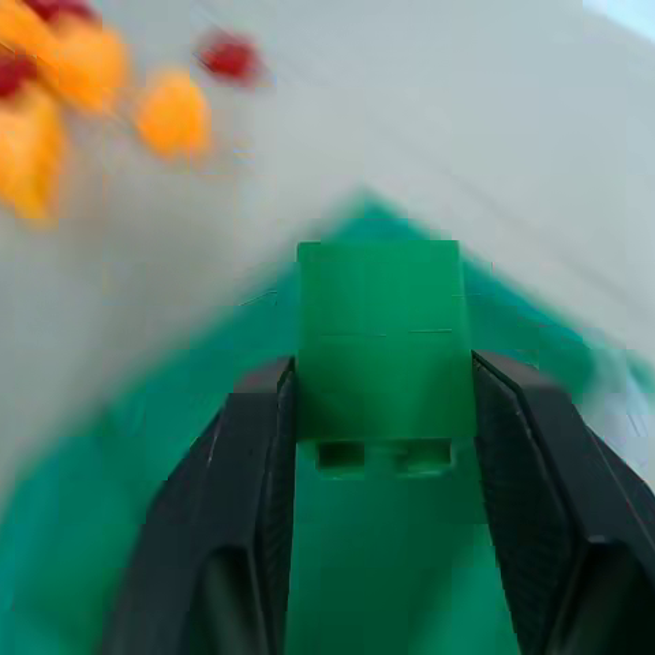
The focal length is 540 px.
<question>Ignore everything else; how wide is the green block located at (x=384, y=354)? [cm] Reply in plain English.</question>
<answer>It's about 2.9 centimeters across.</answer>
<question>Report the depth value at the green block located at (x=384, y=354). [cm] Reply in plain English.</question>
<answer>About 9.1 centimeters.</answer>
